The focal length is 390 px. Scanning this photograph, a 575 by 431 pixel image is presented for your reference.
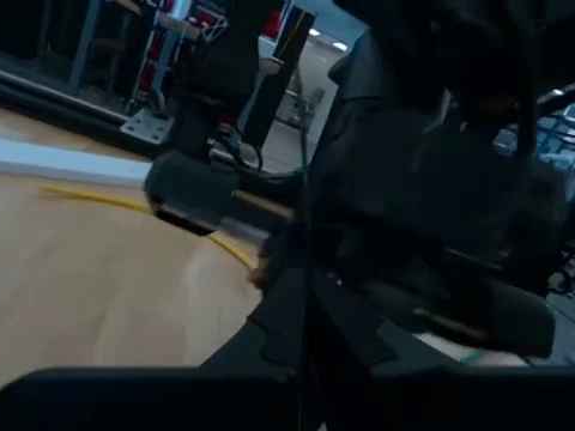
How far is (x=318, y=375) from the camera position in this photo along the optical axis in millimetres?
87

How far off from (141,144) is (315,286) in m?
0.417

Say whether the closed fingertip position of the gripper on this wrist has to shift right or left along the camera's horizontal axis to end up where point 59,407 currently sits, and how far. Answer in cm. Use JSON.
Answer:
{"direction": "left", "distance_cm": 2.7}

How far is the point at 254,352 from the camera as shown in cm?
6.1

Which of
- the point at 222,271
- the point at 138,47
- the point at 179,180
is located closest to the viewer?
the point at 179,180

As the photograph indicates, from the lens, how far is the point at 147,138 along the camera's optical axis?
18.22 inches

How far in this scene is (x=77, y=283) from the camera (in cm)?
21.4

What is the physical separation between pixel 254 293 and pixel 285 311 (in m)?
0.214

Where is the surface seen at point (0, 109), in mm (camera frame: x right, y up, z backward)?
(-316, 117, -410)

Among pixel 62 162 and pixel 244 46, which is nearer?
pixel 62 162

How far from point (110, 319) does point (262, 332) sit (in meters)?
0.163

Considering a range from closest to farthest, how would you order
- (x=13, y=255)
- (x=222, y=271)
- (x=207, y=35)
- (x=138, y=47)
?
(x=13, y=255), (x=222, y=271), (x=207, y=35), (x=138, y=47)

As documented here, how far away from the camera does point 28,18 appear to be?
9.048ft

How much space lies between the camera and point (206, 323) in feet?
0.757

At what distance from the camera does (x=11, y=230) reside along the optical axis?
23.0cm

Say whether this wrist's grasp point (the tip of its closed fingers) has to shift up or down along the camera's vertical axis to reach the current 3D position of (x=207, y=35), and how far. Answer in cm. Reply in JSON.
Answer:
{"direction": "up", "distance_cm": 22.3}

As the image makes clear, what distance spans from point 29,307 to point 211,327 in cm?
9.6

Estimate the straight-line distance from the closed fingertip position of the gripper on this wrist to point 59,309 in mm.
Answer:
148

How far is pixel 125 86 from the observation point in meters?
2.999

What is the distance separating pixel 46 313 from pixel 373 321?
0.581 ft

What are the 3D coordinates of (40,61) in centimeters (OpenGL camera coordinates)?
(-188.0, 116.9, -284.6)

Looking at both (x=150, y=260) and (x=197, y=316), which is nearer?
(x=197, y=316)

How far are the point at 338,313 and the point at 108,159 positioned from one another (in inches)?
14.08

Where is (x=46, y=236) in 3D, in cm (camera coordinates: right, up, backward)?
(-15.5, -1.3, -24.0)

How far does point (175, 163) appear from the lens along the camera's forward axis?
150 mm

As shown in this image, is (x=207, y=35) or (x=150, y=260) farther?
(x=207, y=35)

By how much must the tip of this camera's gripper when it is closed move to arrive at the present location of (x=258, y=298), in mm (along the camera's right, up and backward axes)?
(-27, -41, -173)
